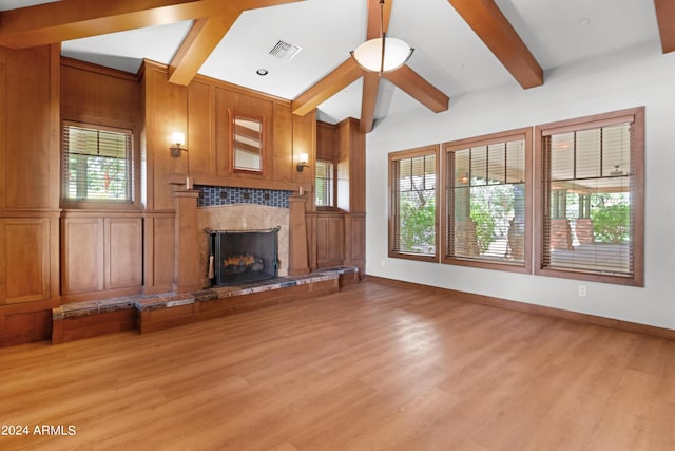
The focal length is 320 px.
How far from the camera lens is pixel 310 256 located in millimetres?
5816

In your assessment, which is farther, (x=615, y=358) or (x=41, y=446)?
(x=615, y=358)

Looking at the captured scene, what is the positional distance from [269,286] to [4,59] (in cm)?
377

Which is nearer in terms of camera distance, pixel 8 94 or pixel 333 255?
pixel 8 94

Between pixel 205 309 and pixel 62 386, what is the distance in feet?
5.49

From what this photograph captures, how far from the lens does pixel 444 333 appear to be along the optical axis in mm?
3572

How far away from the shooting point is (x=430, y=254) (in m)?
5.62

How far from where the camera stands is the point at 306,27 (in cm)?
367

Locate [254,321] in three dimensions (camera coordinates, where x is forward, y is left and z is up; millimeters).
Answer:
(3979, 1035, -1200)

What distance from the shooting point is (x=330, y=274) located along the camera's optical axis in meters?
5.51

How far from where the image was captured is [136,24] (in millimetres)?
2988

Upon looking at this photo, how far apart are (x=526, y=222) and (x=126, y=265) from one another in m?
5.38

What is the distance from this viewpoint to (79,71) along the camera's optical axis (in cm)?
392

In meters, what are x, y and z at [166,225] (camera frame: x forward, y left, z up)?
(4.23, 2.28, 0.00)

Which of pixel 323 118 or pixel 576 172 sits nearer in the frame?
pixel 576 172

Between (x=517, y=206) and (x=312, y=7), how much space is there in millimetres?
3682

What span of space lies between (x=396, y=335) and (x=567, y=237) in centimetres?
267

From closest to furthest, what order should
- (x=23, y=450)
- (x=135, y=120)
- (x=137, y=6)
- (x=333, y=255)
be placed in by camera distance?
(x=23, y=450), (x=137, y=6), (x=135, y=120), (x=333, y=255)

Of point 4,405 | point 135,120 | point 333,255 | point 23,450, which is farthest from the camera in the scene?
point 333,255

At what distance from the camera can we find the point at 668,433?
1907 mm

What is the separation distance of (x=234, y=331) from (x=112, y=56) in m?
3.61

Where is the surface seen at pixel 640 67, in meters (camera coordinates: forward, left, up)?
(3.55, -3.38, 1.77)

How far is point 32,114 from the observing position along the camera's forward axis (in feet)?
10.9
